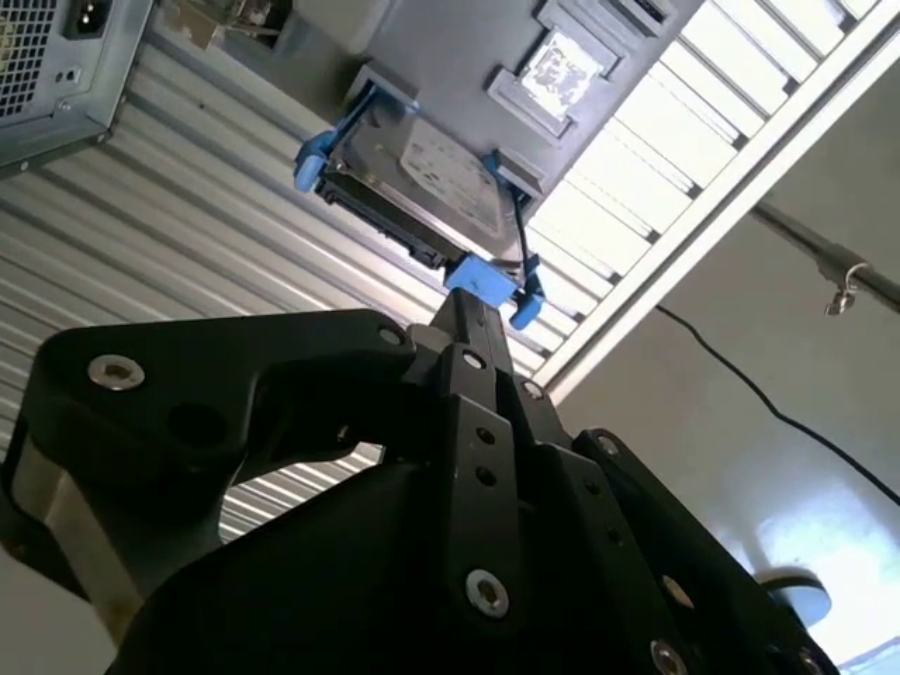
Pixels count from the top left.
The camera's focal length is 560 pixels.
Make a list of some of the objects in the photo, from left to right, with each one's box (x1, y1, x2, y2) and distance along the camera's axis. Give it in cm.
metal power supply: [0, 0, 152, 176]; 29.5 cm
metal pole: [752, 202, 900, 314]; 49.3 cm

